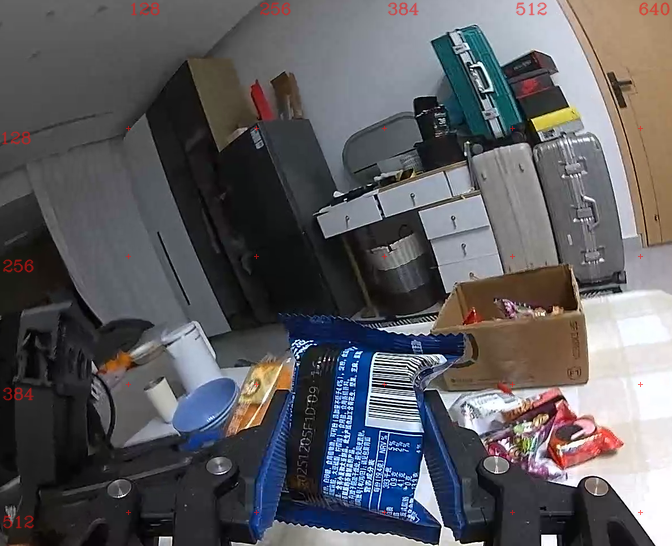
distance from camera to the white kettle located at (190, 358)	3.7 feet
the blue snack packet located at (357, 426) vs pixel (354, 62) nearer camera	The blue snack packet located at (357, 426)
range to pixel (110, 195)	10.8 feet
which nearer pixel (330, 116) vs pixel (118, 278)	Pixel (330, 116)
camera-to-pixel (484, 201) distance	5.6 feet
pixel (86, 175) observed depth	10.1 feet
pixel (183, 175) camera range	9.9 feet
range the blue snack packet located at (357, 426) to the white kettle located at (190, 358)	3.8 feet
